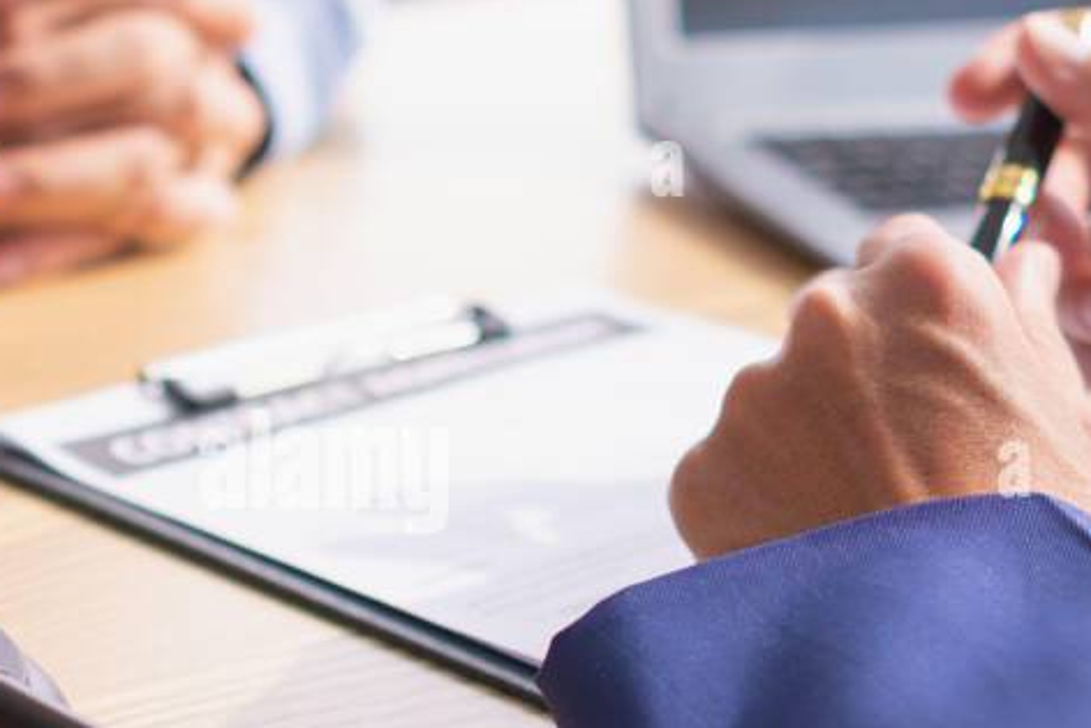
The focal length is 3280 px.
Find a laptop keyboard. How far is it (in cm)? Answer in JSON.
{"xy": [974, 146], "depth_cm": 94.0}
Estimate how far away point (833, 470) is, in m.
0.609
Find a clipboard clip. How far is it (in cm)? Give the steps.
Location: (320, 354)
Edges: (139, 384), (507, 322)
Apparent size = sqrt((507 - 139)^2 + (384 - 322)^2) = 373 px
Actual size: about 8.9 cm
Distance = focal length * actual size / apparent size = 3280 * 8.9 / 373 = 78.3 cm
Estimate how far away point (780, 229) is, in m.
0.898
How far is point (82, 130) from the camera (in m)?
0.906
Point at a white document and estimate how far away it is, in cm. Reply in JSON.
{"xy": [602, 451], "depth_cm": 72.6}
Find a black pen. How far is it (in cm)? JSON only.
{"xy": [1027, 156], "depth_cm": 73.6}
